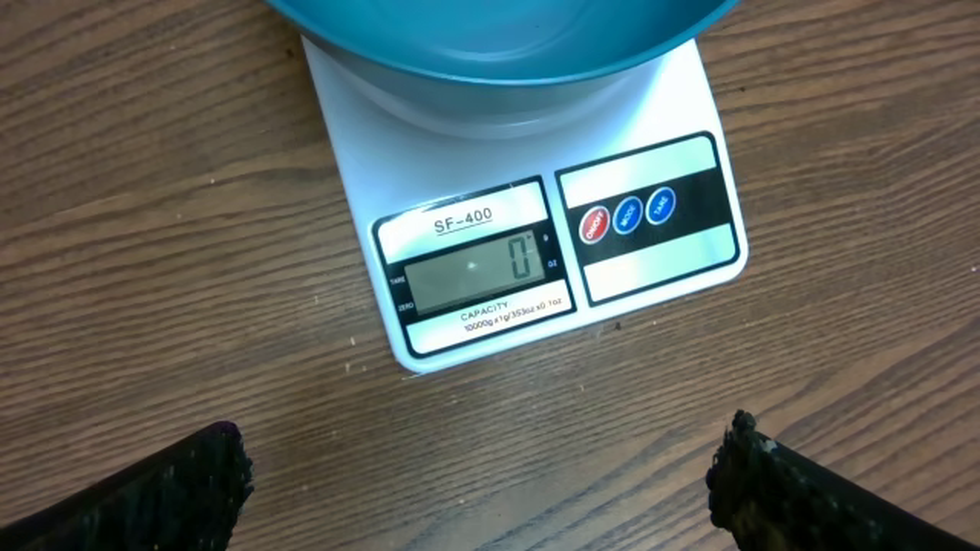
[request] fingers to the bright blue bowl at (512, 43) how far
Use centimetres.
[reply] 16 centimetres
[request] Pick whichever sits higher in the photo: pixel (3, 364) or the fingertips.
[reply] Pixel (3, 364)
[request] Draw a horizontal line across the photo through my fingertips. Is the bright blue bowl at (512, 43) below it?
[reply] No
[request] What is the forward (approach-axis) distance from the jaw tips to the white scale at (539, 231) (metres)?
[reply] 0.11 metres
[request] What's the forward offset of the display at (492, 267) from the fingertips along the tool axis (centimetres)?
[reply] 11 centimetres
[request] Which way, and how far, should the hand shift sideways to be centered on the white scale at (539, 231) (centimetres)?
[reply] Right: 2 centimetres
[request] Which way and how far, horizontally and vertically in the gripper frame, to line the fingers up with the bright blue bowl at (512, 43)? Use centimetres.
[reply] Right: 1 centimetre and up: 7 centimetres
